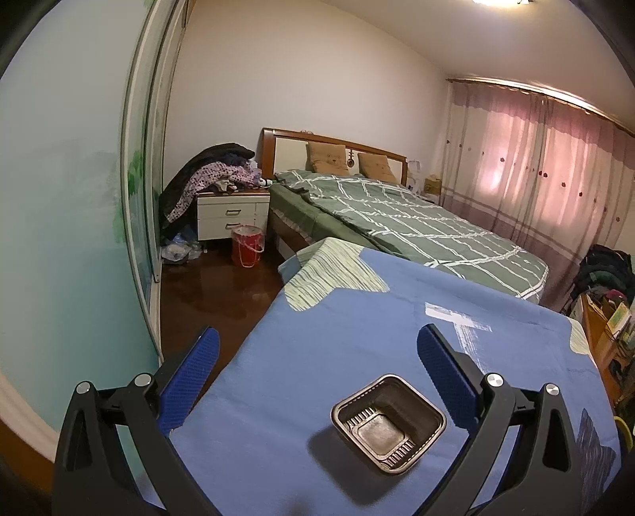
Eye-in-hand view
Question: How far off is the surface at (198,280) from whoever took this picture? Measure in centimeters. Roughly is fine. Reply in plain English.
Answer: The range from the camera to the surface at (198,280) is 156 cm.

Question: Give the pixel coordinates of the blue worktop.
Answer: (357,318)

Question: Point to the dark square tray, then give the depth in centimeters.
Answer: (389,424), 16 cm

